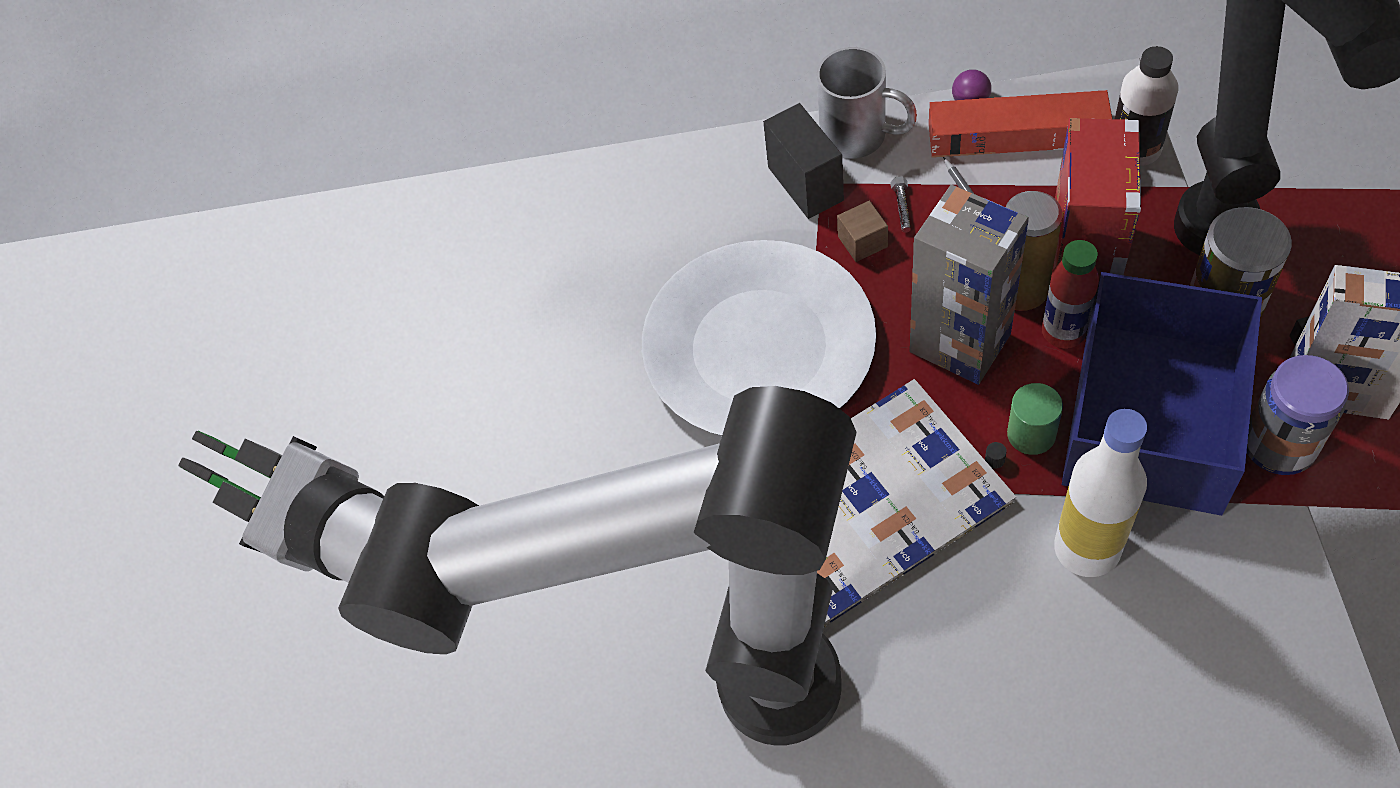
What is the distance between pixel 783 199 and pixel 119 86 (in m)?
1.907

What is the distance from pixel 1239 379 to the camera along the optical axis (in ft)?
4.281

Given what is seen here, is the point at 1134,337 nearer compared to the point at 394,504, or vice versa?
the point at 394,504

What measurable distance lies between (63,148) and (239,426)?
1.653 meters

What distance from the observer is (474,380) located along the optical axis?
143.9 centimetres

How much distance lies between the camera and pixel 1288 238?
1.288m

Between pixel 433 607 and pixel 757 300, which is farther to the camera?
pixel 757 300

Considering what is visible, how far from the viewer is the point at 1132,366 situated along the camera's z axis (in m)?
1.360

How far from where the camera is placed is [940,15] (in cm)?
271.5

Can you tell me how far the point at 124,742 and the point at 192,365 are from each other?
40.5 centimetres

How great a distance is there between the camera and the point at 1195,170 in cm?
246.7

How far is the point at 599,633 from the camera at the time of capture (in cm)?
128.7

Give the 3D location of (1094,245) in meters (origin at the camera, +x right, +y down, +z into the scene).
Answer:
(0.372, -0.140, 1.319)

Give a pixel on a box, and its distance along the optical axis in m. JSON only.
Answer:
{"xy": [1100, 189], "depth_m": 1.276}

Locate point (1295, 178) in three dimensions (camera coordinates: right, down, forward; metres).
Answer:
(1.037, -0.375, 2.435)

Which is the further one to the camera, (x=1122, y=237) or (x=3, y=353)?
(x=3, y=353)

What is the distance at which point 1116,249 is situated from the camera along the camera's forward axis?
1.319 m

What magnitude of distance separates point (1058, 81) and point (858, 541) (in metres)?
0.604
